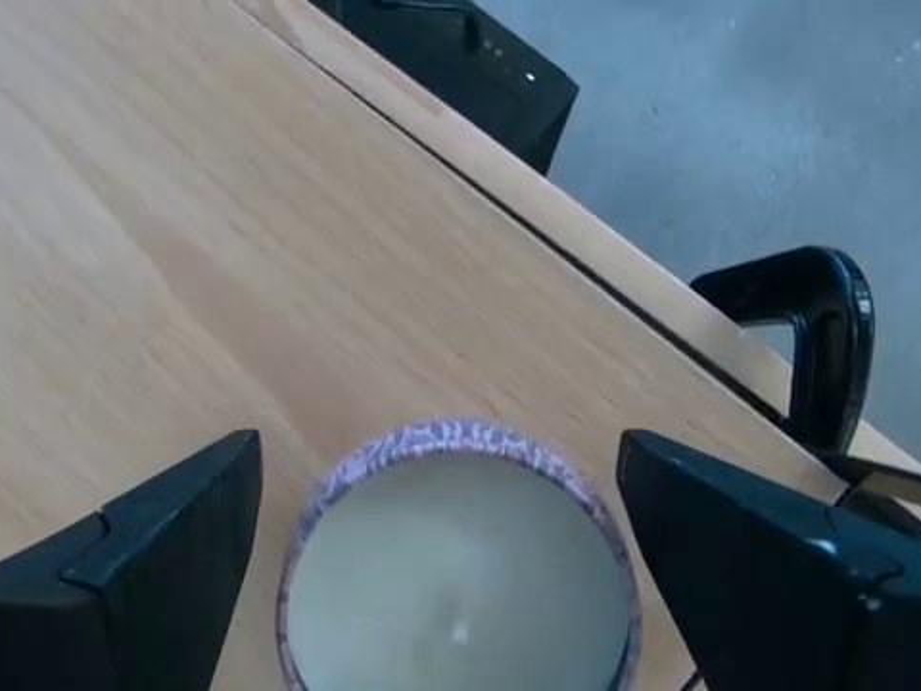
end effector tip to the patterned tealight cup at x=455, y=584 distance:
2.2 cm
